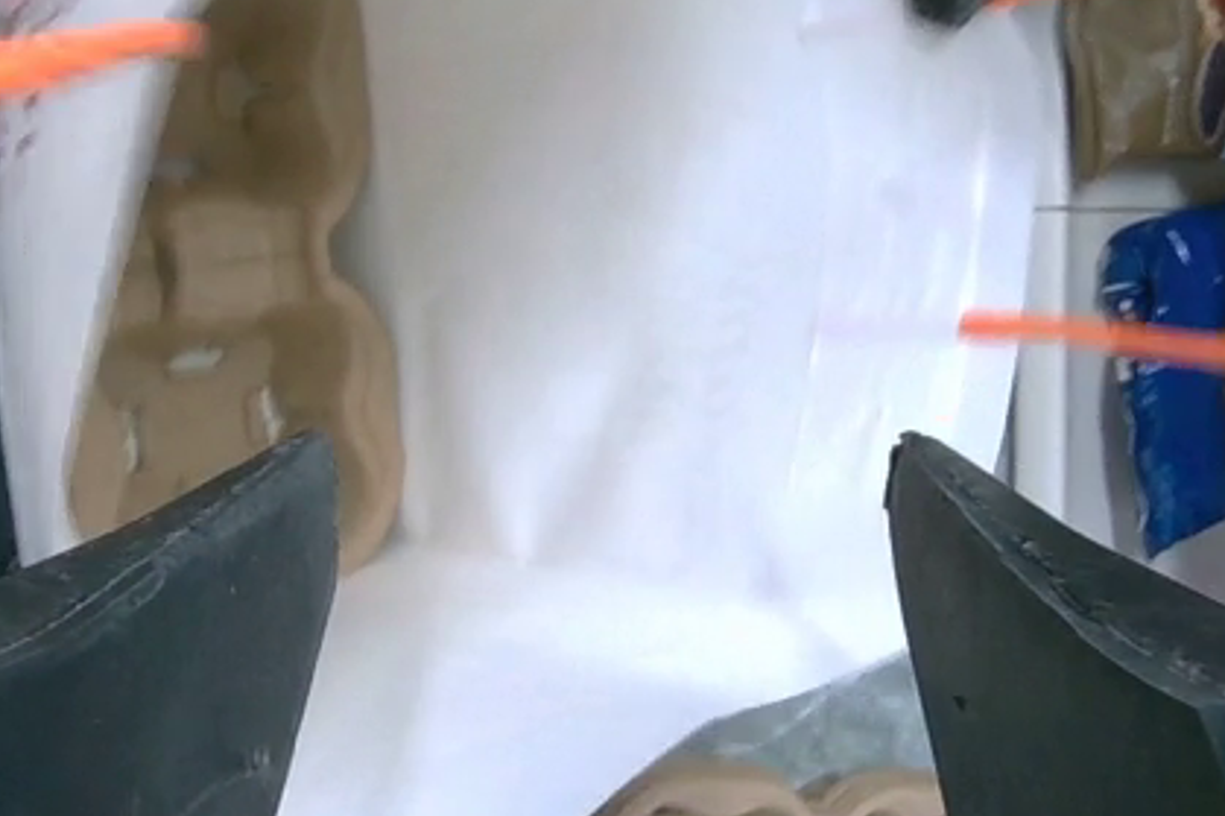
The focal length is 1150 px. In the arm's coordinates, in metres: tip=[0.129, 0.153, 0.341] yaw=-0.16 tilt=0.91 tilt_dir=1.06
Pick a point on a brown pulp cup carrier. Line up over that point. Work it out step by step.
Brown pulp cup carrier: at (238, 349)
Where the gripper would land: (339, 341)
Offset right in the image ≈ -0.031 m
Offset up in the image ≈ -0.003 m
Image right, in the arm's axes = (cos(yaw), sin(yaw)) = (cos(-0.16), sin(-0.16)) = (0.987, -0.159)
Image up, in the arm's axes = (-sin(yaw), cos(yaw)) = (0.159, 0.987)
Move = offset right × image right + offset up × image up = -0.031 × (0.987, -0.159) + (-0.003) × (0.159, 0.987) = (-0.031, 0.002) m
New position = tip + move = (0.129, 0.153) + (-0.031, 0.002) = (0.098, 0.155) m
Distance to move = √((-0.031)² + 0.002²) = 0.031 m
Lined up before the move (within 0.02 m)? 0.031 ≥ 0.02, so no
